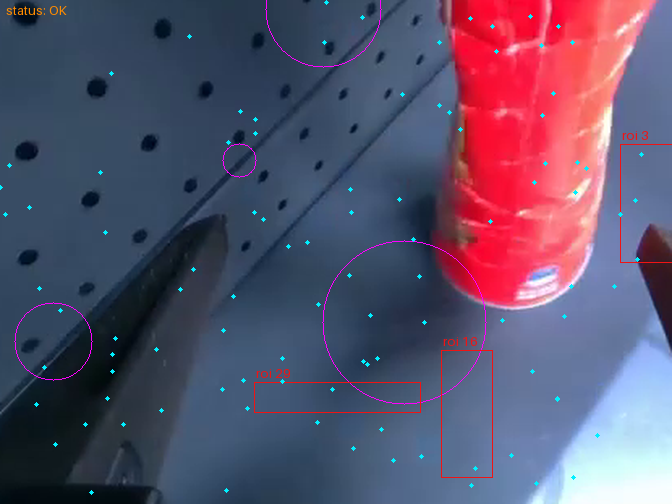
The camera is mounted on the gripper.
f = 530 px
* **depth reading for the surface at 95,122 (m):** 0.150
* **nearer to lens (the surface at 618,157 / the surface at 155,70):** surface at 155,70
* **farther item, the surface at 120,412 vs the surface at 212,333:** surface at 212,333
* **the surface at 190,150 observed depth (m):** 0.177
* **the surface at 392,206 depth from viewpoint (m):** 0.241
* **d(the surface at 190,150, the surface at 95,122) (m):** 0.032
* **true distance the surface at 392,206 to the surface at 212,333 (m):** 0.097
